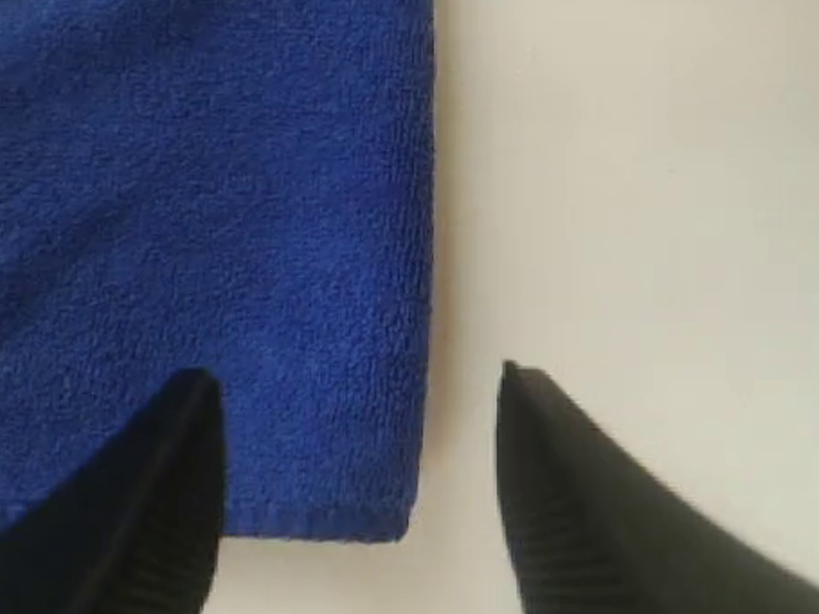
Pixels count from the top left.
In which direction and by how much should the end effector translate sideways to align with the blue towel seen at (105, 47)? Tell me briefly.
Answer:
Something like 49 millimeters left.
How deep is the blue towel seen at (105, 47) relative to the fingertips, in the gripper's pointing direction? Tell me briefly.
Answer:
About 71 millimeters along the axis.
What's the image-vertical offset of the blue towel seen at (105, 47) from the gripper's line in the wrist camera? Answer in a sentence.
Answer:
Moving 38 millimeters up aligns it.
